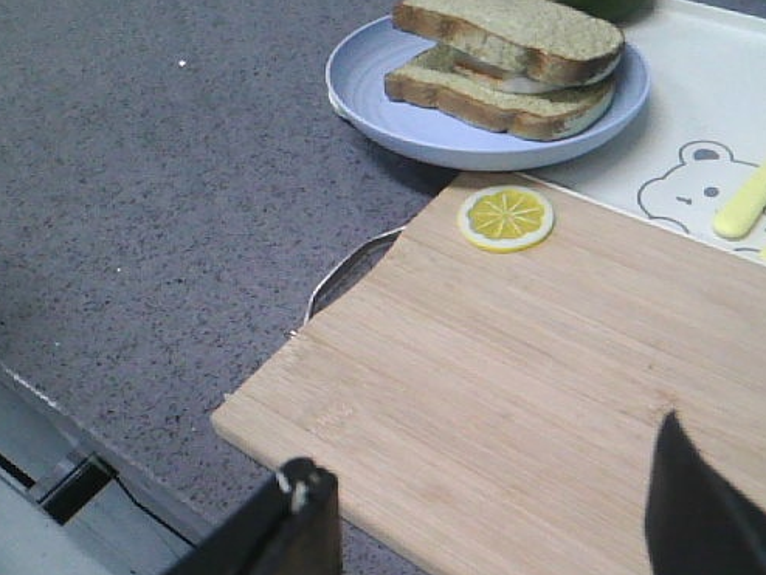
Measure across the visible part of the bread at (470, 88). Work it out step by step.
Actual size: about 15.2 cm
Endpoints: (389, 73), (602, 114)
Size in pixels = sqrt((602 - 389)^2 + (114 - 73)^2) = 217 px
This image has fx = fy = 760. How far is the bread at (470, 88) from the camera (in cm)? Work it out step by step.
Depth = focal length * actual size / size in pixels = 760 * 15.2 / 217 = 53.2 cm
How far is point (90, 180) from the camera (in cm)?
53.4
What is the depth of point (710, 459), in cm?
35.0
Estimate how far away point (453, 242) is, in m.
0.454
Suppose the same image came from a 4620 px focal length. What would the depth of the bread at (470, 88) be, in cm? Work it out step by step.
Depth = focal length * actual size / size in pixels = 4620 * 15.2 / 217 = 323.6 cm
